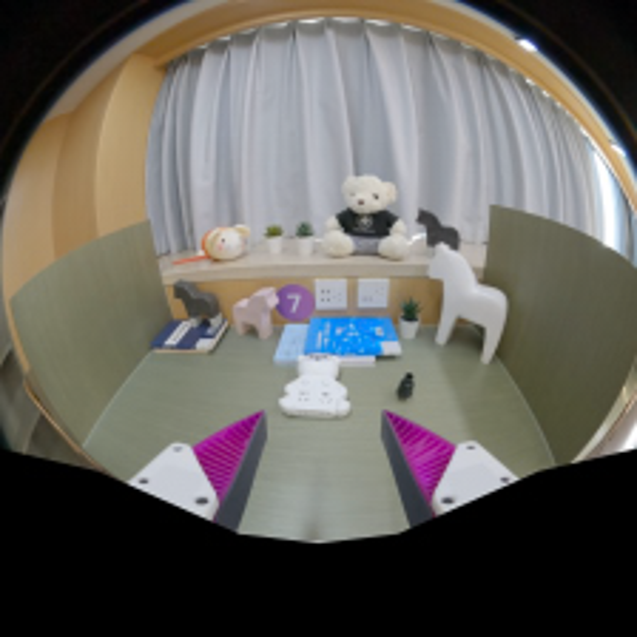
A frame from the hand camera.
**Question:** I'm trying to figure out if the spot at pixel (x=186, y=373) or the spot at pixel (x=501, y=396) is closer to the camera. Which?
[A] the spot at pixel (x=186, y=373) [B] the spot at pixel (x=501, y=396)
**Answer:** [B]

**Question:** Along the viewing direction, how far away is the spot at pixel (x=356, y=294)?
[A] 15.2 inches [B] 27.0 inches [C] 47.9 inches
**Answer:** [B]

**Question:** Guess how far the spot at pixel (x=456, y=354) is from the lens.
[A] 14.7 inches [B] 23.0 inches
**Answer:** [B]

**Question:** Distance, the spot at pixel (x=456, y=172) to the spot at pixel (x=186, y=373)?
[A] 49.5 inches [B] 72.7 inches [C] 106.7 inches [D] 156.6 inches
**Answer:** [A]

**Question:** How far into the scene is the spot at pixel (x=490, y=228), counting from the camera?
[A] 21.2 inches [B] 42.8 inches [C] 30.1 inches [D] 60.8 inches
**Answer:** [A]

